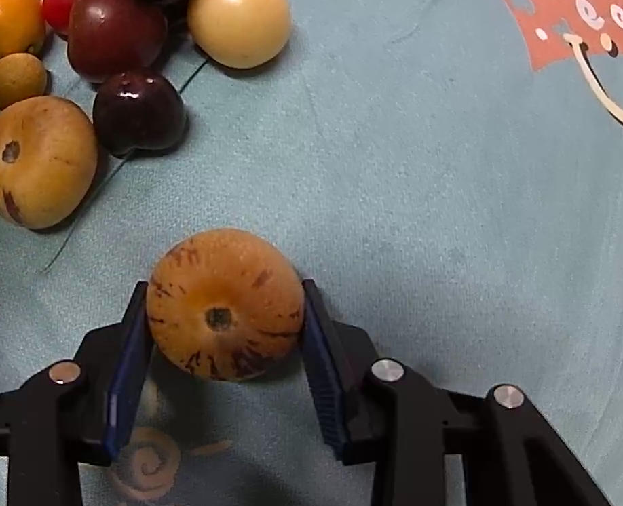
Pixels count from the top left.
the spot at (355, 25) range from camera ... 15 cm
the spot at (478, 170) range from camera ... 14 cm
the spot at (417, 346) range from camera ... 13 cm
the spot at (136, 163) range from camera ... 13 cm
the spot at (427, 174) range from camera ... 14 cm
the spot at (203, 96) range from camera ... 14 cm
